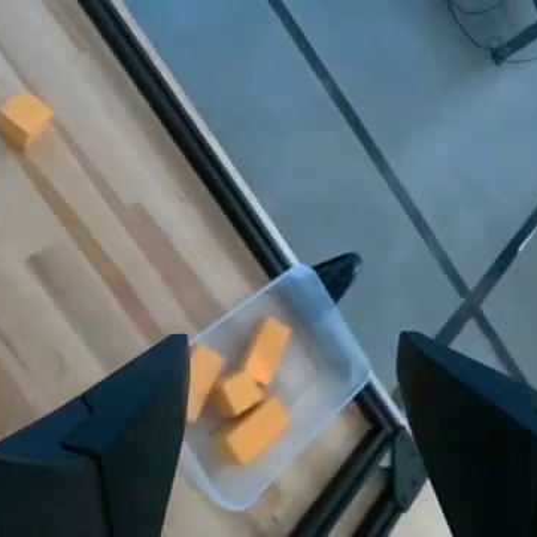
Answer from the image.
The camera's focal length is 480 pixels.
To crop this photo so the orange block at x=272, y=334 stays in but the orange cube at x=24, y=117 is cut off, which side should I trim from, left or right?
Left

Suppose I flip the picture like a mirror. Where does the orange cube at x=24, y=117 land relative to the orange block at x=272, y=334: right or left?
Right

If a horizontal line sweeps up the photo from its bottom edge, which would it touch first, the orange block at x=272, y=334 or the orange cube at x=24, y=117?
The orange block

